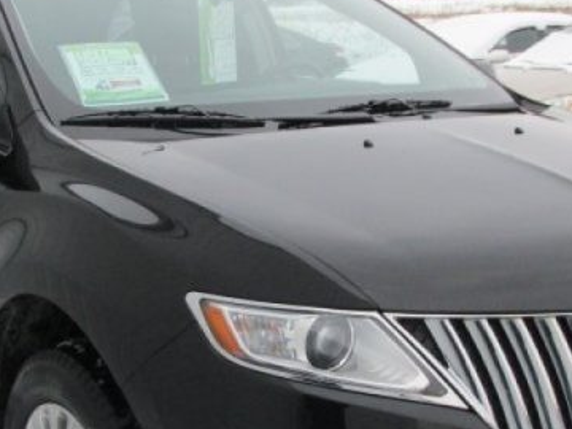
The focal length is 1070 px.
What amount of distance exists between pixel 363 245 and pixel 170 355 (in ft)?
1.44

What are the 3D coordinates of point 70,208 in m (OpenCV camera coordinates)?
(-0.51, -0.01, 2.52)

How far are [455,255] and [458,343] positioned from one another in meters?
0.20

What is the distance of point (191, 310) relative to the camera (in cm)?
210

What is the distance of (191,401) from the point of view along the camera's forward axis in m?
2.05

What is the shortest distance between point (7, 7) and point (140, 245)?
3.96 feet

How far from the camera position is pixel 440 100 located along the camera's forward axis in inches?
131

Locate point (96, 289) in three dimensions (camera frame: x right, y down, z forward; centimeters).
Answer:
(-42, 17, 232)

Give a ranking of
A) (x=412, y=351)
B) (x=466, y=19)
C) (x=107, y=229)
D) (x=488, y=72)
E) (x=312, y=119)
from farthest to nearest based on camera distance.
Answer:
1. (x=466, y=19)
2. (x=488, y=72)
3. (x=312, y=119)
4. (x=107, y=229)
5. (x=412, y=351)

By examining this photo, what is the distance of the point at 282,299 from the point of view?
2.02m

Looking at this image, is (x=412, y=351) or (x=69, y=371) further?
(x=69, y=371)

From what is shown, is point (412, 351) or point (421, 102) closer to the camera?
point (412, 351)

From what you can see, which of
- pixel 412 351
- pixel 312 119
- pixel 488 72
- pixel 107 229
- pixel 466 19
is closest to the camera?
pixel 412 351

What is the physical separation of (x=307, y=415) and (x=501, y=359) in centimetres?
38

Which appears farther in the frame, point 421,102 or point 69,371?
point 421,102

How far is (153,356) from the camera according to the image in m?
2.14

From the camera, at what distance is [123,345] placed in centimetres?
221

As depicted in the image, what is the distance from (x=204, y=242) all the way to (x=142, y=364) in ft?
0.92

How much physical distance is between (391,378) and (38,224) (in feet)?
3.51

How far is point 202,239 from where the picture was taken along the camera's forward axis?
7.16 ft

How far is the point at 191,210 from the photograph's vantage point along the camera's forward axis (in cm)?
226

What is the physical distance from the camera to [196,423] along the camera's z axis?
204 centimetres

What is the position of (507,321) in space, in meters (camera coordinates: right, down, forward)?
(0.42, 0.20, 2.02)
